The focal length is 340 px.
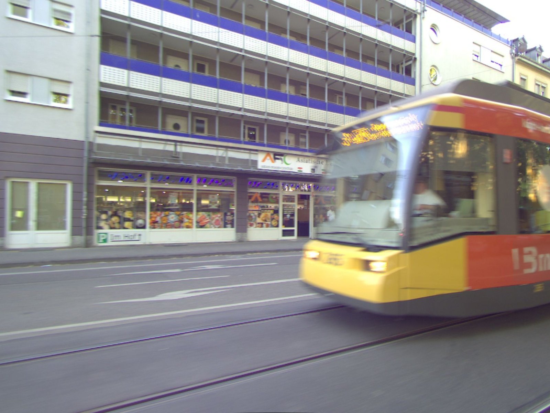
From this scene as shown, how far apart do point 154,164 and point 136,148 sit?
2.97 ft

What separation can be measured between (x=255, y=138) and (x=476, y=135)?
1517 centimetres

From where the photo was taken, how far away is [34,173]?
12151mm

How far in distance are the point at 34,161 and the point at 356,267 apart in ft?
41.2

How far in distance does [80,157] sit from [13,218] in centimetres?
296

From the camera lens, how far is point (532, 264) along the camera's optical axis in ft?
15.3

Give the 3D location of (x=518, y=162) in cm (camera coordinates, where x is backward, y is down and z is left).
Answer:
(-462, -58, -333)

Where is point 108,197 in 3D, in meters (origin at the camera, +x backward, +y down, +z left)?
(-30.17, -0.77, 14.77)

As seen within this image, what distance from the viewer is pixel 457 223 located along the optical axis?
14.0 ft

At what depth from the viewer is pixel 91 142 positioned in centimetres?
1286

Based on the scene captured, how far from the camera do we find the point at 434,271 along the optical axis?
13.4ft

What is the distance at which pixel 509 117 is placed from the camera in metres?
4.64

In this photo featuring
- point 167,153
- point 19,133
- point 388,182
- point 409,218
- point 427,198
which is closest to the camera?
point 409,218

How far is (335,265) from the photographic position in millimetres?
4833

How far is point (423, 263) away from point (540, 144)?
277 centimetres

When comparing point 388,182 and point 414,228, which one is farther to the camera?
point 388,182

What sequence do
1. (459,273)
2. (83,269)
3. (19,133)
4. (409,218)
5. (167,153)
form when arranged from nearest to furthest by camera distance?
(459,273), (409,218), (83,269), (19,133), (167,153)

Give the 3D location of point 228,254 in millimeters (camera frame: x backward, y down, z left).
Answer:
(-13262, 1820, 1831)

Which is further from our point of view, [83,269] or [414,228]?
[83,269]

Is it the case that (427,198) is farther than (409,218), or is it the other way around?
(427,198)

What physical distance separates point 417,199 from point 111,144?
12547 mm

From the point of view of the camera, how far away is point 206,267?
10.3 metres

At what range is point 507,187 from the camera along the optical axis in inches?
179
